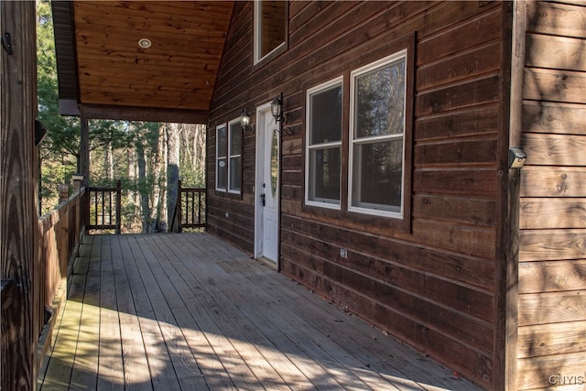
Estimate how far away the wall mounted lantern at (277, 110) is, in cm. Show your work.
Edges: (280, 93), (281, 123)
Physical size ≈ 35.2 cm
Size in the image = sqrt((281 - 280)^2 + (123 - 93)^2) = 30 px
Focal length ≈ 460 px
Depth = focal length * physical size / size in the image = 460 * 35.2 / 30 = 539.7 cm
